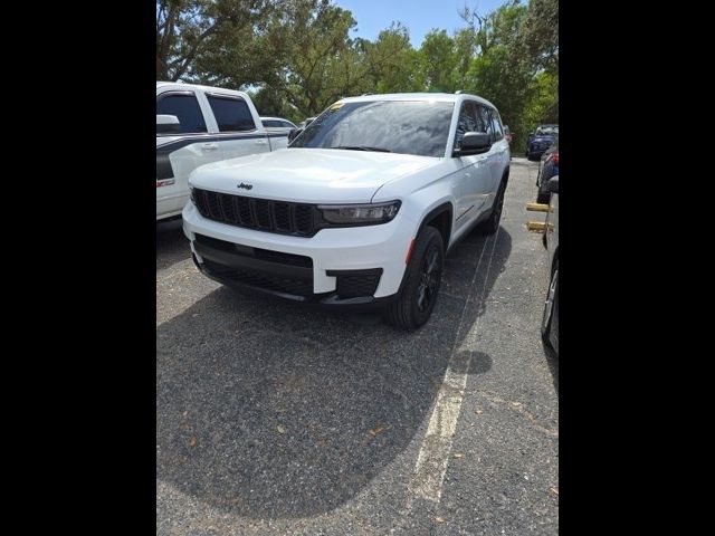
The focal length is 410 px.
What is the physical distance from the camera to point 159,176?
4.77m

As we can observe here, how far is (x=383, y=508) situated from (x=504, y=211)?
23.7ft

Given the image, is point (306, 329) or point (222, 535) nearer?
point (222, 535)

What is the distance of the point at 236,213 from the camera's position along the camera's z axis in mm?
2777

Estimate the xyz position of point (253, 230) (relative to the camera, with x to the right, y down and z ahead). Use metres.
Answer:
(-0.70, -0.25, 2.71)

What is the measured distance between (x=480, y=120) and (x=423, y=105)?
121 centimetres

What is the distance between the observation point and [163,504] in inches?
70.4

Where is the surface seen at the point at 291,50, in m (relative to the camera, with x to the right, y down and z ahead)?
(-3.69, -12.07, 22.55)

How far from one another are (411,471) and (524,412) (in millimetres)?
843

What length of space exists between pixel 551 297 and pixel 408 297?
975mm

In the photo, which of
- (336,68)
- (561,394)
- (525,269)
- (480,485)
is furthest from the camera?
(336,68)

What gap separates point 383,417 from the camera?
2.30 meters

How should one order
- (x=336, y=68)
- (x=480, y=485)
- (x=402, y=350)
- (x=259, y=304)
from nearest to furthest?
1. (x=480, y=485)
2. (x=402, y=350)
3. (x=259, y=304)
4. (x=336, y=68)

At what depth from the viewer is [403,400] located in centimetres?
245

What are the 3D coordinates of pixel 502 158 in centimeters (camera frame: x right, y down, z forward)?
(194, -147, 543)

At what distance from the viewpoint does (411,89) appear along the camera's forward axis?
41.2 m

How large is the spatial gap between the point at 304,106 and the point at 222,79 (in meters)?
9.05

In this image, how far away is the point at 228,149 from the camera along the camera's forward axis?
18.8 feet

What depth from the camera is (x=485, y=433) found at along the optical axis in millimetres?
2215

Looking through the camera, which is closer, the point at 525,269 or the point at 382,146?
the point at 382,146

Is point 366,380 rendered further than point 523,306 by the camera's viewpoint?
No

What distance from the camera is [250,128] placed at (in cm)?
641

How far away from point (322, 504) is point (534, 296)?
2990 mm
